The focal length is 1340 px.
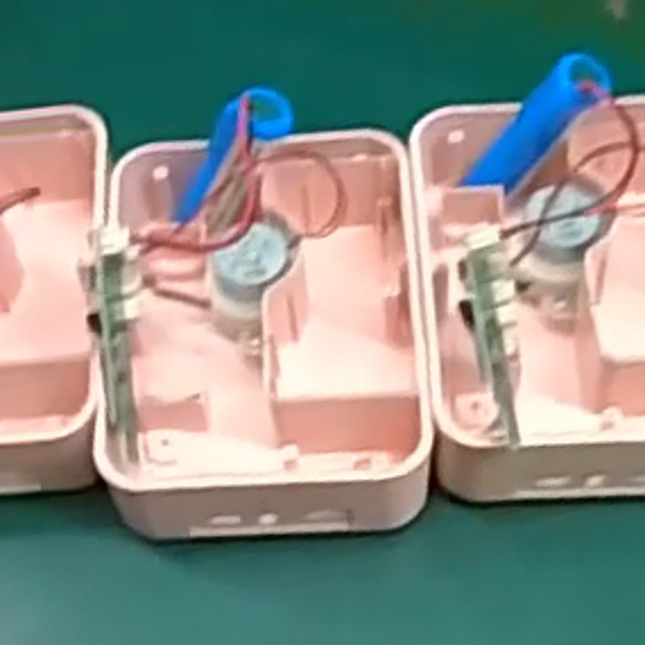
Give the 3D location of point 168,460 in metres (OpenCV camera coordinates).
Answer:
(-0.049, 0.044, 0.423)

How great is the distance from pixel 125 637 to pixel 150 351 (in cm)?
9.1

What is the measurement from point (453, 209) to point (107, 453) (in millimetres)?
146

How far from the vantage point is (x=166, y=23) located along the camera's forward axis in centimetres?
58.9

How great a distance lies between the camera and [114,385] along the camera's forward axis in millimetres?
397

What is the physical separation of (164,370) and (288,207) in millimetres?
69

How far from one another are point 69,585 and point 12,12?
0.902ft

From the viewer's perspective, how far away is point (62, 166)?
1.500 feet

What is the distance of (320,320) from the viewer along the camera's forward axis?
0.452 meters

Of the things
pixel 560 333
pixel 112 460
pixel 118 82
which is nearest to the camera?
pixel 112 460

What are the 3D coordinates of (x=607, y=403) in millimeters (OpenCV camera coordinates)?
(88, 25, 420)

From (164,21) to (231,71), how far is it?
0.121 feet

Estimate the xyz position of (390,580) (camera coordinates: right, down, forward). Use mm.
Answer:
(21, 81, 421)

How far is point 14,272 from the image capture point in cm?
46.2

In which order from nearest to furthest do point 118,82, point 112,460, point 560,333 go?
1. point 112,460
2. point 560,333
3. point 118,82

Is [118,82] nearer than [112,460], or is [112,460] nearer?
[112,460]

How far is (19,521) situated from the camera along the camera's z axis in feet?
1.392

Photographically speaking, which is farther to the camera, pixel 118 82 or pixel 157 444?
pixel 118 82

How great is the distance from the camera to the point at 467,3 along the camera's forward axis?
68.8 cm

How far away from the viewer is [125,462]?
39.3cm

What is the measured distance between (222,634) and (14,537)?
0.240 ft

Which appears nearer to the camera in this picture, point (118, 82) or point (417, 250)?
point (417, 250)

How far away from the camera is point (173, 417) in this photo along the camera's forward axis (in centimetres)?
42.8
